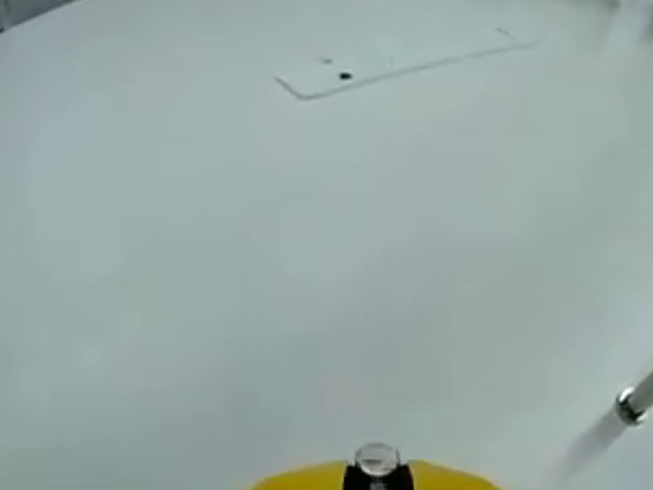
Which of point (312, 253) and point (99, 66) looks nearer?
point (312, 253)

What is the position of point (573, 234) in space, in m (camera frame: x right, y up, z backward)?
(0.138, 0.007, -0.233)

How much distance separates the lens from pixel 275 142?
0.982 ft

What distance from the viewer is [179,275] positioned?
226mm

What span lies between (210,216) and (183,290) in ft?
0.17

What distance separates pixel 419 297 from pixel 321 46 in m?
0.29

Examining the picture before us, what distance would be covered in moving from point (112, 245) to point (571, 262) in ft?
0.83

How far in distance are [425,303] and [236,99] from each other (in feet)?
0.75

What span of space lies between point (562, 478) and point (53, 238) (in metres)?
0.29

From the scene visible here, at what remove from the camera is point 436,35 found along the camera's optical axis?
1.398 ft

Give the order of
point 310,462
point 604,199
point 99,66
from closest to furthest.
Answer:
1. point 310,462
2. point 604,199
3. point 99,66

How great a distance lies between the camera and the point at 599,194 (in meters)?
0.26

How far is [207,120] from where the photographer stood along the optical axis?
0.32 meters

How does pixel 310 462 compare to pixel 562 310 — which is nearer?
pixel 310 462

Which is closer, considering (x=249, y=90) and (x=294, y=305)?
(x=294, y=305)

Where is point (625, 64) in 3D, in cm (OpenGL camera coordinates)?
(32.8, 20.8, -40.7)

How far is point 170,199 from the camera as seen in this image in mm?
266

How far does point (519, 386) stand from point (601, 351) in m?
0.05

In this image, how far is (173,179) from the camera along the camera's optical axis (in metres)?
0.28

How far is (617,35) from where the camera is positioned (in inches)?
18.59

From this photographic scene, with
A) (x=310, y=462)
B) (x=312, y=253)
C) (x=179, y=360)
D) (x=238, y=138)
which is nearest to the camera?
(x=310, y=462)

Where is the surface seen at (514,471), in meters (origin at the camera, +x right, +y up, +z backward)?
(0.070, -0.088, -0.151)

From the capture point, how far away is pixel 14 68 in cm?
46.9
